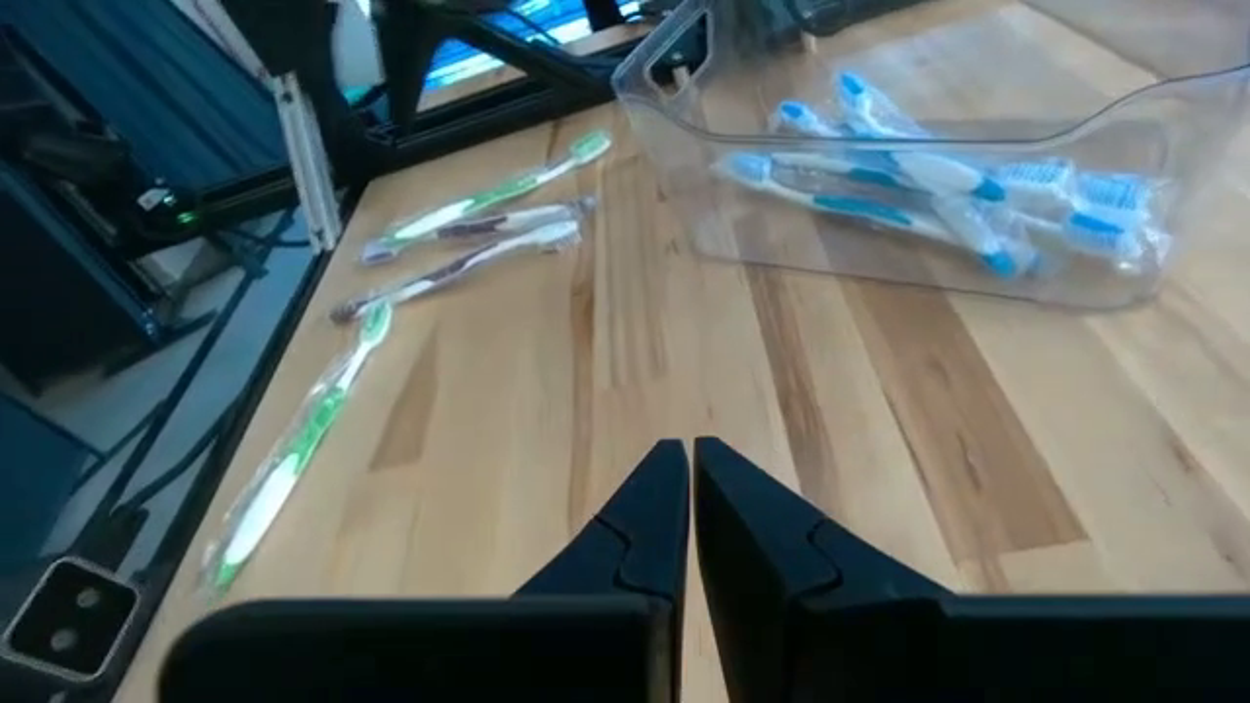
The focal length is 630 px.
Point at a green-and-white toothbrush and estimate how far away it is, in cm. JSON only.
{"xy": [592, 145], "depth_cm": 49.7}
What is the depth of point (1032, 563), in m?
0.205
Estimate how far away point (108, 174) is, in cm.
58.3
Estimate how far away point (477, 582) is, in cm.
26.3
